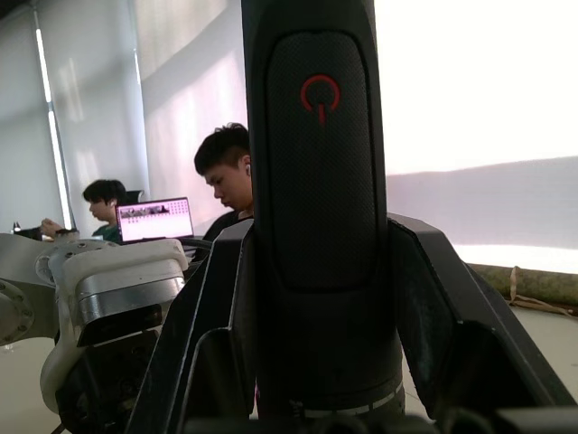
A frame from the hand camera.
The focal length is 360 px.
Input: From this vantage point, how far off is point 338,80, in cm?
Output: Estimated at 7.3 cm.
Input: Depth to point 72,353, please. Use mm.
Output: I'd estimate 162 mm.
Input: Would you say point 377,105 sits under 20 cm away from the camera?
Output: Yes.
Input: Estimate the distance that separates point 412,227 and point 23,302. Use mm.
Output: They're about 252 mm apart.
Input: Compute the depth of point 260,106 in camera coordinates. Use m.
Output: Its depth is about 0.076 m.
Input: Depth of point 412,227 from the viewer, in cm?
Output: The depth is 7.6 cm.
